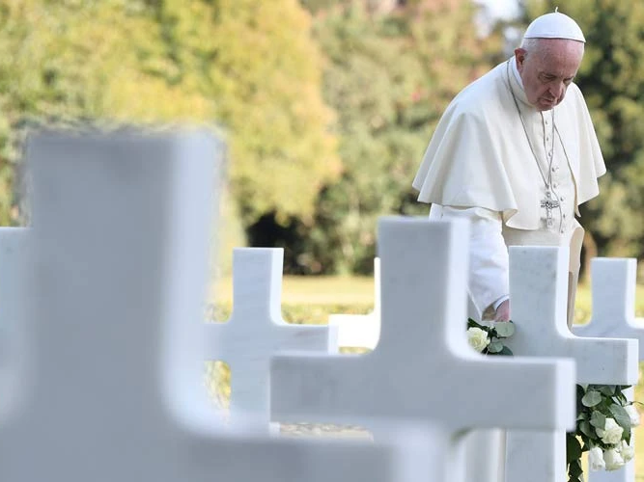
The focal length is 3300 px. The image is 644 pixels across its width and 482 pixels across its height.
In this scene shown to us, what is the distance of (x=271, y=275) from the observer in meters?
10.4

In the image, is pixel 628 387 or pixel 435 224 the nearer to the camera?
pixel 435 224

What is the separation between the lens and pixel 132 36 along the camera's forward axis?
225 feet

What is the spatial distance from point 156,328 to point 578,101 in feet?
25.1

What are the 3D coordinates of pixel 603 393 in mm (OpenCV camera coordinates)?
(868, 471, 10154)

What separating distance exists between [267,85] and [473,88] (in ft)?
210

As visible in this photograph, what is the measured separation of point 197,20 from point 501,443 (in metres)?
65.4

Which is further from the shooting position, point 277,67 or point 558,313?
point 277,67

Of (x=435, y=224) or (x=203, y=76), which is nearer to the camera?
(x=435, y=224)

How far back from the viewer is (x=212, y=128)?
3750 mm

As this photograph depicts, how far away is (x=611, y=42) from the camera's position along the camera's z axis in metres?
79.9

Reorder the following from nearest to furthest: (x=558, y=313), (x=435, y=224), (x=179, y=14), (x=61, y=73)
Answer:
(x=435, y=224) → (x=558, y=313) → (x=61, y=73) → (x=179, y=14)

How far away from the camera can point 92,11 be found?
57290mm

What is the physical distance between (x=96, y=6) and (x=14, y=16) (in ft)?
19.8

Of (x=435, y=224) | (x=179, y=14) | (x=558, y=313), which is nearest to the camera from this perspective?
(x=435, y=224)

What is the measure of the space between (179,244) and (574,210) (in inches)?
302

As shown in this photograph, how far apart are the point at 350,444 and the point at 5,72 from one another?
51.5 meters

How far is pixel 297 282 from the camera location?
78.4 metres

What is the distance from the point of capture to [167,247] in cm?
365

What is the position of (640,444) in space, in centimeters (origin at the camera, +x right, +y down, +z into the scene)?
(212, 136, 2190)

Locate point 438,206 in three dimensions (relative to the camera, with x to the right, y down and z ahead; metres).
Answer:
(0.38, -0.11, 10.73)

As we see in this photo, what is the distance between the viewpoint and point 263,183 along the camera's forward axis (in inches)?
2990

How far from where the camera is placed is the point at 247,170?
246ft
